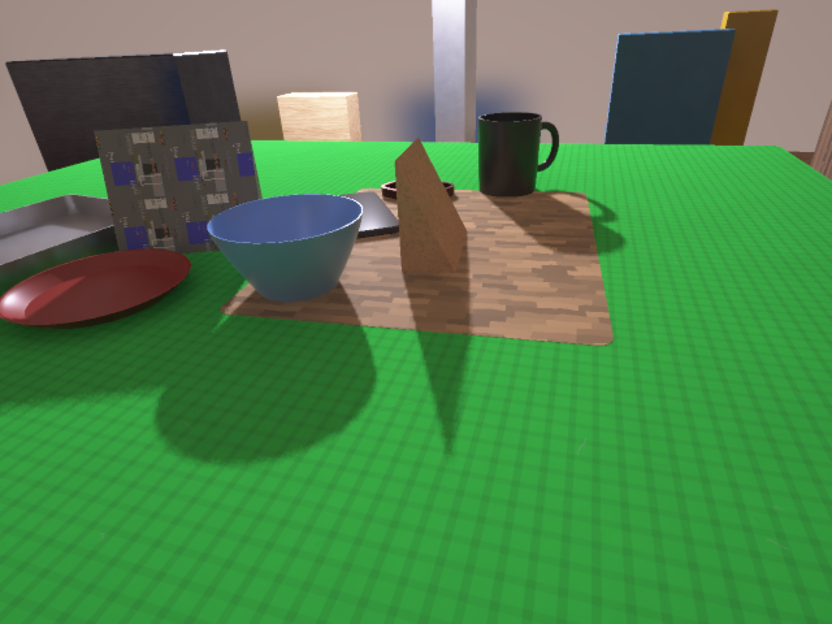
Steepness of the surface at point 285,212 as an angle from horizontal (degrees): 69
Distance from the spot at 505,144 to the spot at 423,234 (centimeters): 25.2
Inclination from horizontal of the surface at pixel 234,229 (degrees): 69
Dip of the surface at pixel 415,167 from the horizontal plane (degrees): 63
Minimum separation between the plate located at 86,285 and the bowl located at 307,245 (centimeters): 4.9
